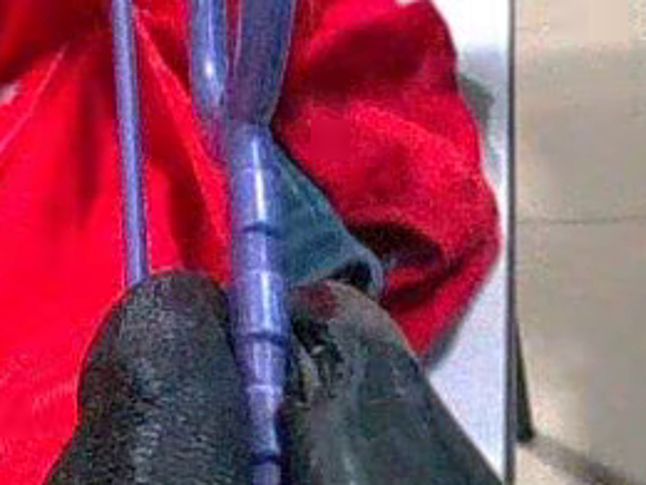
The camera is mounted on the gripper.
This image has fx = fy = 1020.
Depth to pixel (x=378, y=195), please. Give it in cm.
32.5
depth from camera for pixel (x=264, y=249)
Give it in cm.
8.5
How far does the camera sit from pixel (x=490, y=249) in cm?
31.0
Is pixel (x=453, y=257) in front of pixel (x=431, y=471), as seen from the camera?
no
What's the camera depth reading for pixel (x=346, y=458) in cm?
6.5
